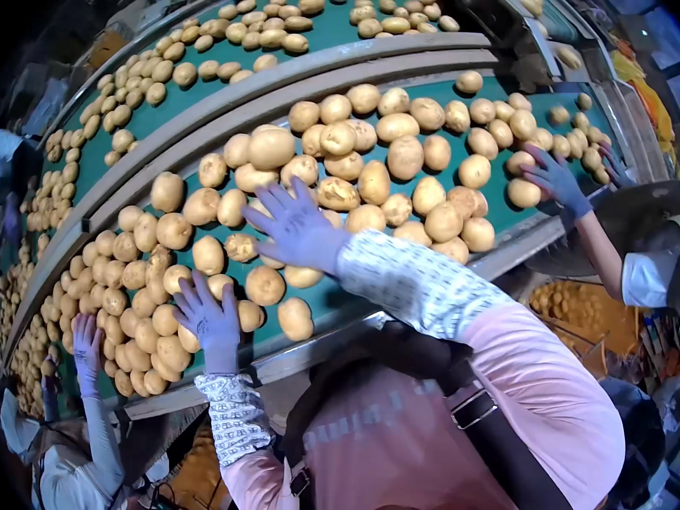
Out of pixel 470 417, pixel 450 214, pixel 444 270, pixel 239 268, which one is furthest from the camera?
pixel 239 268

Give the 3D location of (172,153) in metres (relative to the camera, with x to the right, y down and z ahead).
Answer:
(-0.327, -0.199, 0.404)

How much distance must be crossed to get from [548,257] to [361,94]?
746 mm

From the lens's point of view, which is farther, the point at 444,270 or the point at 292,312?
the point at 292,312

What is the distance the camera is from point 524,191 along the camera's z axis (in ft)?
1.378

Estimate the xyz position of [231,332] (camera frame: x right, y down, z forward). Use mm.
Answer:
(-168, 117, 366)

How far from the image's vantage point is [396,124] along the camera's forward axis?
43.4 centimetres

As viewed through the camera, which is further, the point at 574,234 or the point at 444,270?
the point at 574,234

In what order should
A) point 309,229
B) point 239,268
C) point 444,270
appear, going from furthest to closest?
1. point 239,268
2. point 309,229
3. point 444,270

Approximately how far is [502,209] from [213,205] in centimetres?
57.9

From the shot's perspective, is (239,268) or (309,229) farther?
(239,268)

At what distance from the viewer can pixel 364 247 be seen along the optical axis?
324 mm

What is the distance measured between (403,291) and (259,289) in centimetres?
23.8

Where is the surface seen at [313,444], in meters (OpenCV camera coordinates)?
(-0.030, 0.190, 0.213)

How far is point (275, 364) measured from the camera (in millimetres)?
409

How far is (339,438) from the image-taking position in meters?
0.208

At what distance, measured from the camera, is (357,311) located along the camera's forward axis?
459 millimetres

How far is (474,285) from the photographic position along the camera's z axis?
24.5 centimetres

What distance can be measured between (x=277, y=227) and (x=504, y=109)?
1.764 feet

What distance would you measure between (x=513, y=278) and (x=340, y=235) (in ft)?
4.245

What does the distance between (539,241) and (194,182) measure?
0.715 metres

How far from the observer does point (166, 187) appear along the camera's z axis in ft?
1.319

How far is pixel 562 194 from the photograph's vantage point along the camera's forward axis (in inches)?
15.17
